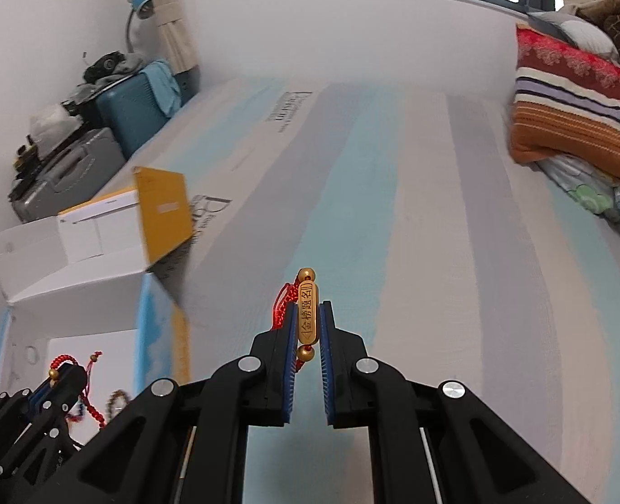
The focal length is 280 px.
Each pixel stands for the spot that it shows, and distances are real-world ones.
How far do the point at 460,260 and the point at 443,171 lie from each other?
26.6 cm

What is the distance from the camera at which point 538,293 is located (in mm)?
343

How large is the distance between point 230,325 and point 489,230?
0.476m

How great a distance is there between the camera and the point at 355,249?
44.6 centimetres

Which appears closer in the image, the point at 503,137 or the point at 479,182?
the point at 479,182

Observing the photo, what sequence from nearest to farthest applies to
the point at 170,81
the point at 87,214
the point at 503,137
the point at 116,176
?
1. the point at 87,214
2. the point at 503,137
3. the point at 116,176
4. the point at 170,81

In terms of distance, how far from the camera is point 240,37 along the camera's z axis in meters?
0.873

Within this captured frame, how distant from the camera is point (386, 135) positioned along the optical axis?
68.9 cm

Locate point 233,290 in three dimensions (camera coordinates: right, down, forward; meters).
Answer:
(-0.114, 0.058, 0.406)

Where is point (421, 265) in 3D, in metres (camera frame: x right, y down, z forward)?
(0.174, 0.022, 0.413)

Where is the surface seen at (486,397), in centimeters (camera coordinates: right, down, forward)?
(21.7, 18.2, 26.0)

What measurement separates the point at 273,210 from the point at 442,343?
1.232 feet

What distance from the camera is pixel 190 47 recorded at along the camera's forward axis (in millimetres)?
885

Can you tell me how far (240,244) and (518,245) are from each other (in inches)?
20.17

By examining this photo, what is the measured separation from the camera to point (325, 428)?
0.881ft

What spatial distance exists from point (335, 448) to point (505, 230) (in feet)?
1.566

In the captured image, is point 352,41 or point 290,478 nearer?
point 290,478

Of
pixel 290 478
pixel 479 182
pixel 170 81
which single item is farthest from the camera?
pixel 170 81

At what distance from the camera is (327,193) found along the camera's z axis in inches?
21.66

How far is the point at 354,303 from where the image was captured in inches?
14.83

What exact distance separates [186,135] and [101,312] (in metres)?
0.667

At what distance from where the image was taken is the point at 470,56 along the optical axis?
0.704 meters

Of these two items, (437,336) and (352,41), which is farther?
(352,41)
